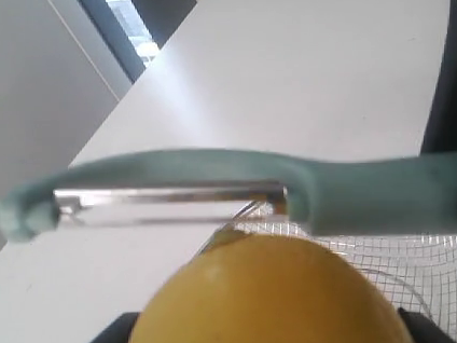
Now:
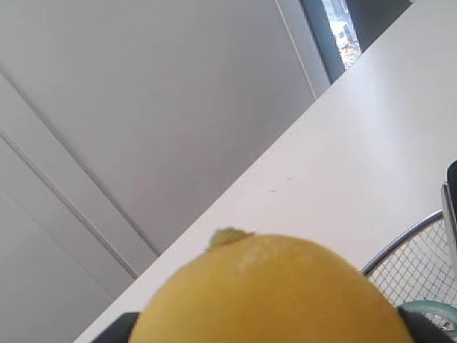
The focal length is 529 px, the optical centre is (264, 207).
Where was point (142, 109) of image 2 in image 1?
out of view
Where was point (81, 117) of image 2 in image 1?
out of view
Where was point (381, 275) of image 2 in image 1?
hidden
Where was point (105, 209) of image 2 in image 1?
out of view
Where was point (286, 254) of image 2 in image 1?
moved
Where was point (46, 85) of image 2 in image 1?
out of view
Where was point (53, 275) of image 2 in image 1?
out of view
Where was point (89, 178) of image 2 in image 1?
out of view
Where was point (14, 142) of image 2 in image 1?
out of view
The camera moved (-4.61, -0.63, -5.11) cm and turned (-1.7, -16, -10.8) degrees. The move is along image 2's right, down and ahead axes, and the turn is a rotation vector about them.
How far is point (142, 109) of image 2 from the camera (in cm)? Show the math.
Same point in image 1: out of view, so can't triangulate
Depth by eye ≈ 100.3 cm
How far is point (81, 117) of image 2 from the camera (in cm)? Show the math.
Same point in image 1: out of view, so can't triangulate
Depth by eye ≈ 93.2 cm
